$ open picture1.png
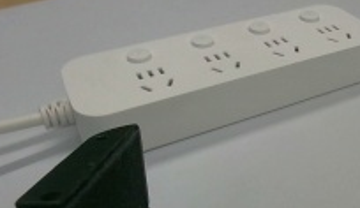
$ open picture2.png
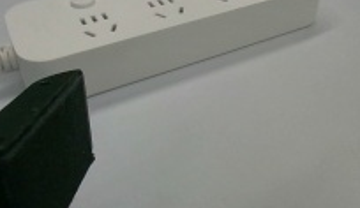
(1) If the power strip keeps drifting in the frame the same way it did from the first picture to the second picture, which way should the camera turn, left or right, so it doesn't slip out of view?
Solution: Left.
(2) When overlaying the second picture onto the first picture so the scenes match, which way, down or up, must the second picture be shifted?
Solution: Down.
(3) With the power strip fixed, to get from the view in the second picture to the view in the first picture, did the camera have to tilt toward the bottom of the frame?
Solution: No.
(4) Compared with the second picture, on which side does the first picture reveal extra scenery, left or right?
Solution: Left.
